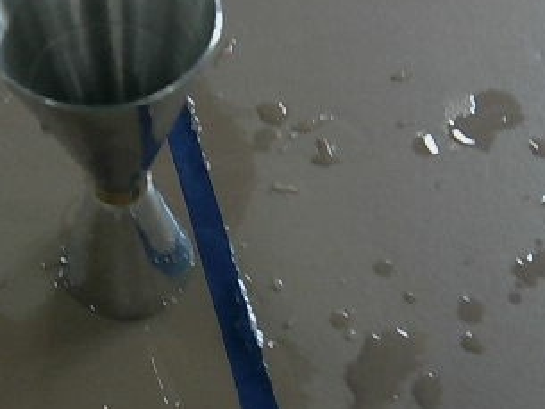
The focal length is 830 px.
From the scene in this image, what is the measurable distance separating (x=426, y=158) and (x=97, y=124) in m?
0.157

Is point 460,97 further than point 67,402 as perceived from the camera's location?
Yes

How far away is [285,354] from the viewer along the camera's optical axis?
0.823 feet

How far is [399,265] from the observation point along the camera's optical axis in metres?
0.270

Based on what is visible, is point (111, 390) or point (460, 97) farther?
point (460, 97)

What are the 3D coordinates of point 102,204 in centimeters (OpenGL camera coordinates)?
(-4.6, 0.0, -22.2)

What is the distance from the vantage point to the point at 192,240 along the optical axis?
0.267 m

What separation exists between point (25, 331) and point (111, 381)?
0.030 metres

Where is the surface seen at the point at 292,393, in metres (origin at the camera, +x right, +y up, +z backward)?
(0.006, -0.056, -0.245)

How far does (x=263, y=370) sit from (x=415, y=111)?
4.43 inches

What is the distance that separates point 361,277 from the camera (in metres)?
0.267

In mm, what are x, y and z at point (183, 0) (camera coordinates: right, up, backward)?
(-18, 42, -170)

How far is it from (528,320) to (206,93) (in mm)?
132

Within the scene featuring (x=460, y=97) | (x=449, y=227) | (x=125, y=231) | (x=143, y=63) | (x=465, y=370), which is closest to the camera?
(x=143, y=63)

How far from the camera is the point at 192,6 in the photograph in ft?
0.554

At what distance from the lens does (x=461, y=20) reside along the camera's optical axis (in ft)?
1.070

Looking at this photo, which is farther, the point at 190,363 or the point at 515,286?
the point at 515,286

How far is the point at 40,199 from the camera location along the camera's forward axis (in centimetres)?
26.8

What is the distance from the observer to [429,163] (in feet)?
0.954

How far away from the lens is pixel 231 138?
0.945ft

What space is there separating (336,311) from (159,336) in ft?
0.181

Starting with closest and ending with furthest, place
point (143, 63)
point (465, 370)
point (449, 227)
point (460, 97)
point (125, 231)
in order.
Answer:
point (143, 63) < point (125, 231) < point (465, 370) < point (449, 227) < point (460, 97)

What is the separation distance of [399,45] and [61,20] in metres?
0.171
